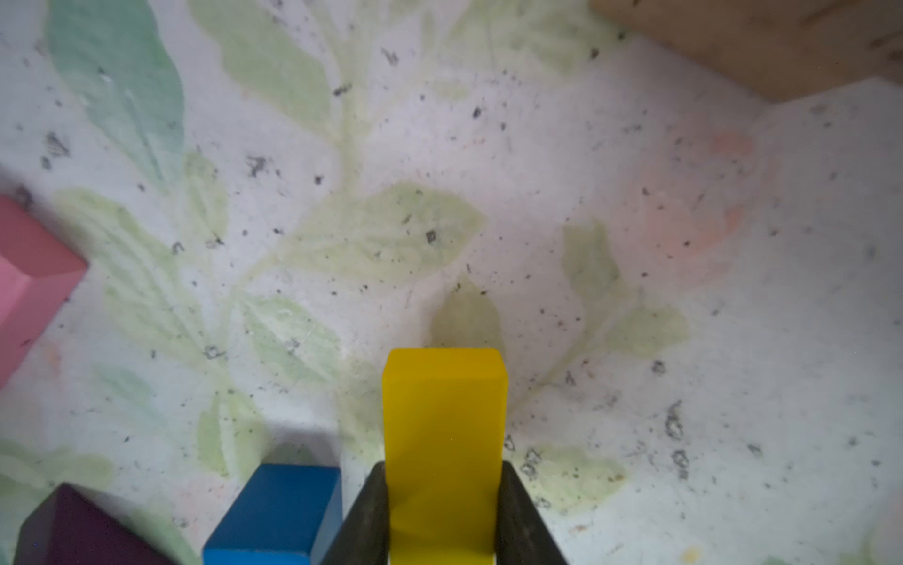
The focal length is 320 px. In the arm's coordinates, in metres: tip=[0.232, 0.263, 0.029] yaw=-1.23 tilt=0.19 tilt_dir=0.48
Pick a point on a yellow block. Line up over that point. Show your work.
Yellow block: at (443, 387)
Where the gripper would land: (439, 480)
Error right in the picture: about 0.002 m
Error up in the picture: about 0.034 m
Picture right, in the arm's axes = (cos(yaw), sin(yaw)) = (cos(-1.23), sin(-1.23)) = (0.334, -0.942)
Picture up, in the arm's axes = (-sin(yaw), cos(yaw)) = (0.942, 0.334)
Move = error right * picture right + error up * picture up = 0.002 * (0.334, -0.942) + 0.034 * (0.942, 0.334) = (0.033, 0.009) m
Target = tip + move = (0.232, 0.263) + (0.033, 0.009) = (0.265, 0.272) m
Length of the move = sqrt(0.033^2 + 0.009^2) = 0.034 m
Lined up to begin with (within 0.02 m)? 0.034 >= 0.02, so no
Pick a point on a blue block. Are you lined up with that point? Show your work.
Blue block: at (280, 524)
Where the gripper would land: (439, 480)
Error right in the picture: about -0.048 m
Error up in the picture: about -0.012 m
Picture right, in the arm's axes = (cos(yaw), sin(yaw)) = (cos(-1.23), sin(-1.23)) = (0.334, -0.942)
Picture up, in the arm's axes = (-sin(yaw), cos(yaw)) = (0.942, 0.334)
Move = error right * picture right + error up * picture up = -0.048 * (0.334, -0.942) + (-0.012) * (0.942, 0.334) = (-0.027, 0.041) m
Target = tip + move = (0.232, 0.263) + (-0.027, 0.041) = (0.205, 0.304) m
Length of the move = sqrt((-0.027)^2 + 0.041^2) = 0.049 m
Lined up (within 0.02 m)? 0.049 >= 0.02, so no
